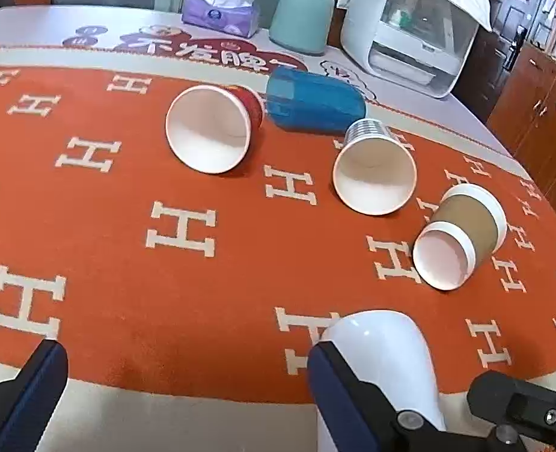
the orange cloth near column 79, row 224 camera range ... 8.9 inches
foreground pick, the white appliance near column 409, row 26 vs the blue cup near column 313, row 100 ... The blue cup
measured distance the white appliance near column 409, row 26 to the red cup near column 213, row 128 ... 22.8 inches
